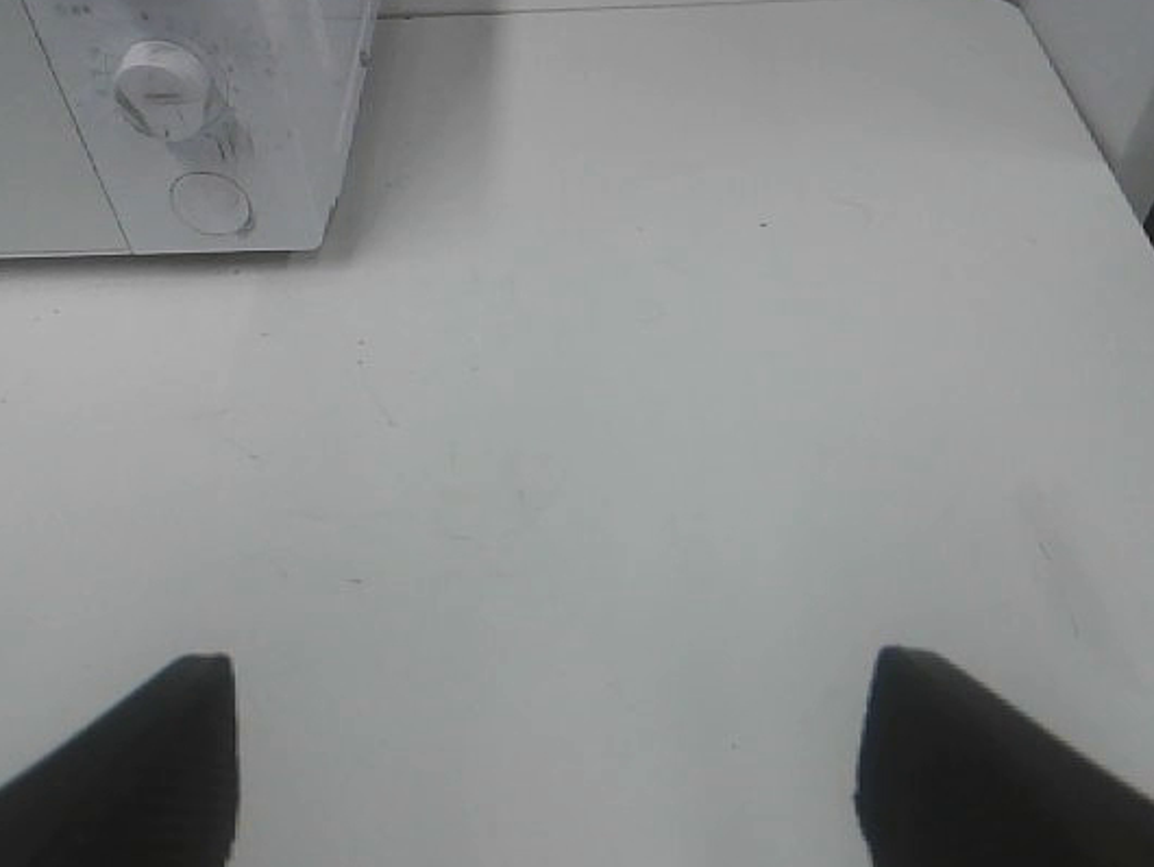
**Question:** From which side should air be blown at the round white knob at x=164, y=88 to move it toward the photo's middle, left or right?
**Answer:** left

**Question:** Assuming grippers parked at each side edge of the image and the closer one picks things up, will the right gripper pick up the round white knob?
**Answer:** no

